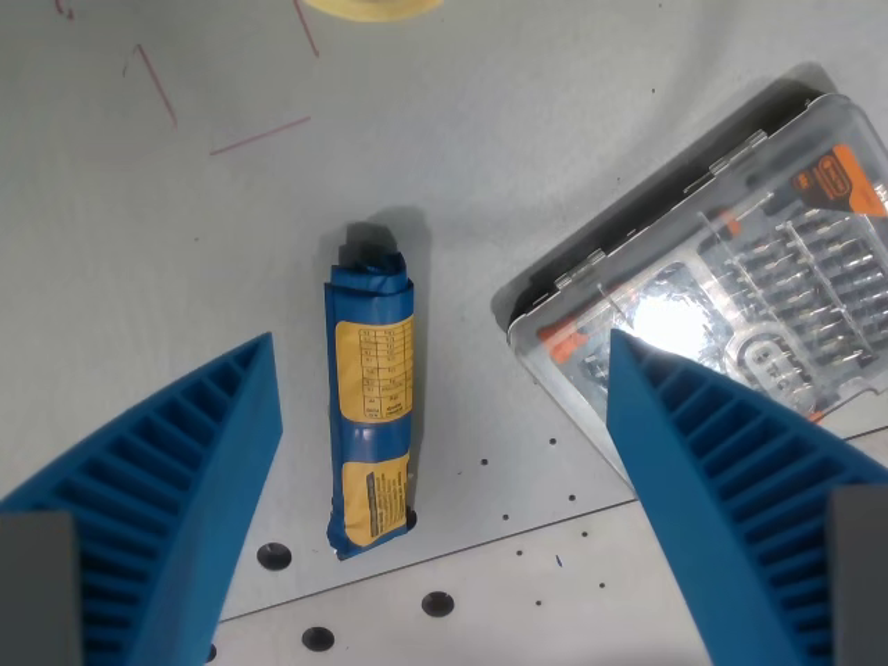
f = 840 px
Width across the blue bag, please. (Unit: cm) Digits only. 3.8
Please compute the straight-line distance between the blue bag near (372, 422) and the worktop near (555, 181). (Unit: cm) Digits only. 13.4
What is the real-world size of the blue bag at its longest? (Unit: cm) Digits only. 14.7
